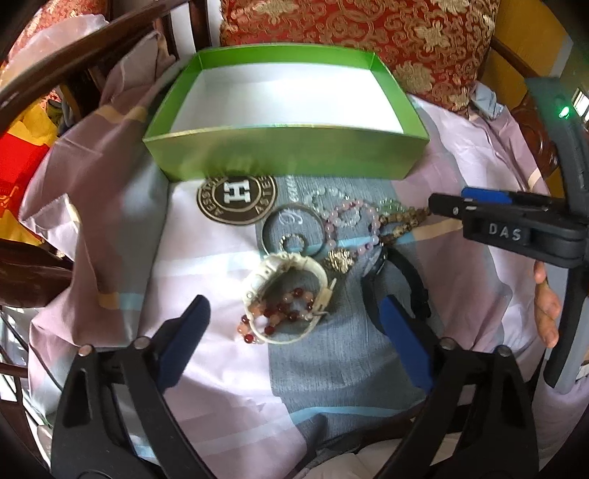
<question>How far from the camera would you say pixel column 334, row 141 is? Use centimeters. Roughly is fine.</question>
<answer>19 cm</answer>
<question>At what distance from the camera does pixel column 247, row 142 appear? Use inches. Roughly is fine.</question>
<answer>7 in</answer>
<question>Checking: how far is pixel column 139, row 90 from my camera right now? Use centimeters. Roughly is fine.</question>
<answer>17 cm</answer>
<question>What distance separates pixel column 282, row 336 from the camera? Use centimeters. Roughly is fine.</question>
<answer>17 cm</answer>
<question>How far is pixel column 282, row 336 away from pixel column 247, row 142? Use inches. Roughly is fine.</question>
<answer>6 in</answer>
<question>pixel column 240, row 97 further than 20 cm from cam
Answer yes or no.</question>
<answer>yes</answer>
